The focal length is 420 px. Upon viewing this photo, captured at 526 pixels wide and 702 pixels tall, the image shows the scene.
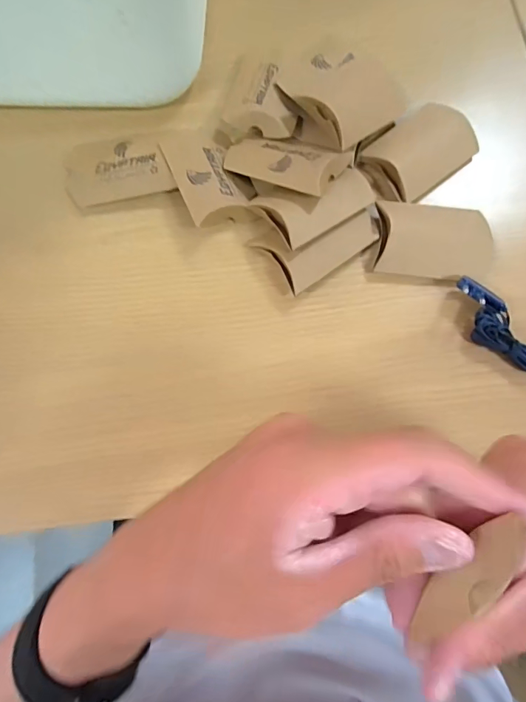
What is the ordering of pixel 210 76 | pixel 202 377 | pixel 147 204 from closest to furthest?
pixel 202 377 < pixel 147 204 < pixel 210 76

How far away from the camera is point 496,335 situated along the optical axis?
284 mm

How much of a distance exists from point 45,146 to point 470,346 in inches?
13.85

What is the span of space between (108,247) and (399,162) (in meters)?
0.236

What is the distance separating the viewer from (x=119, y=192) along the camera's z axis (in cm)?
32.3

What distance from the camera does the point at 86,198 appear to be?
0.322 metres

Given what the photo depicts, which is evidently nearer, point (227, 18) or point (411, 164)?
point (411, 164)

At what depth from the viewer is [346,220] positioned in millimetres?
309

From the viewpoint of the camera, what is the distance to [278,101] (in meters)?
0.323

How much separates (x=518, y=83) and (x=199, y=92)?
0.902 ft

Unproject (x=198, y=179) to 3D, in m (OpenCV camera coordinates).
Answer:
(-0.048, -0.129, 0.312)

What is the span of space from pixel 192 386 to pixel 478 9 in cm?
42.0

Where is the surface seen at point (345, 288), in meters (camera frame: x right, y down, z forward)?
(0.061, -0.046, 0.310)

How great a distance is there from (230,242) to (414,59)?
9.19 inches

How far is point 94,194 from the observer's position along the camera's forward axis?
32.2cm

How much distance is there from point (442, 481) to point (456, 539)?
0.065 feet

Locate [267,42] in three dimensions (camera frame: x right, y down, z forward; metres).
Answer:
(0.003, -0.264, 0.357)

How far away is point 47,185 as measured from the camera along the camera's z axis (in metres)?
0.320

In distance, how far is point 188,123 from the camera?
1.108ft

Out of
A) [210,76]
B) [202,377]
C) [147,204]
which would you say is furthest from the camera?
[210,76]

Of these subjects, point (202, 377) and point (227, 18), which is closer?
point (202, 377)

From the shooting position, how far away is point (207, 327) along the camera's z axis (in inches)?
11.93

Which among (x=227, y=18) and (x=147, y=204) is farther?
(x=227, y=18)
